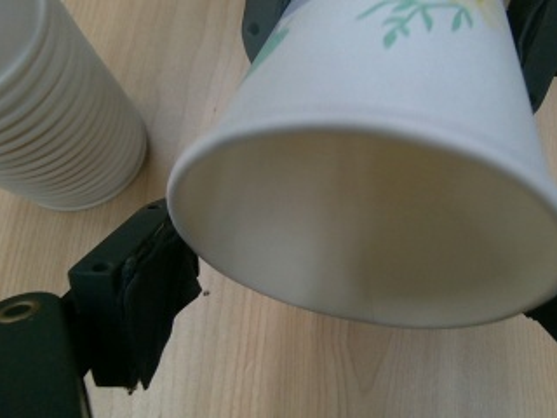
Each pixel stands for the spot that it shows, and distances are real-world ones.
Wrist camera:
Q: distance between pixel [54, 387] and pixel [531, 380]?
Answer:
I'd say 21 cm.
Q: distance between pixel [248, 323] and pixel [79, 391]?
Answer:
I'd say 14 cm.
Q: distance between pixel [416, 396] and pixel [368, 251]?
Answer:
I'd say 13 cm.
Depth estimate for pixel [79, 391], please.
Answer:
Somewhere near 5 cm.
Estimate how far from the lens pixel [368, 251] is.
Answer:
I'd estimate 9 cm.
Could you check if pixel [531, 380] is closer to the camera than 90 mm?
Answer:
no
